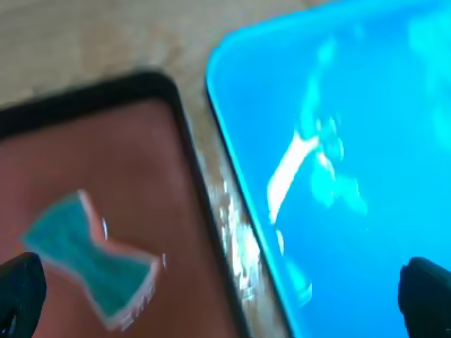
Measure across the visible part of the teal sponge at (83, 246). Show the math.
Physical size ≈ 9.5 cm
Edge pixels: (46, 210), (143, 305)
Apparent size = √((143 - 46)² + (305 - 210)²) = 136 px
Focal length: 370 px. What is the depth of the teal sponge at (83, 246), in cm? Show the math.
Distance = focal length × physical size / apparent size = 370 × 9.5 / 136 = 25.8 cm
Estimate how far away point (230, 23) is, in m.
0.34
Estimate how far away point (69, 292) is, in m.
0.27
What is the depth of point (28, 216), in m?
0.28
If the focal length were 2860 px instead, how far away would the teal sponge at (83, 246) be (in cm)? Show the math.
Distance = focal length × physical size / apparent size = 2860 × 9.5 / 136 = 199.8 cm
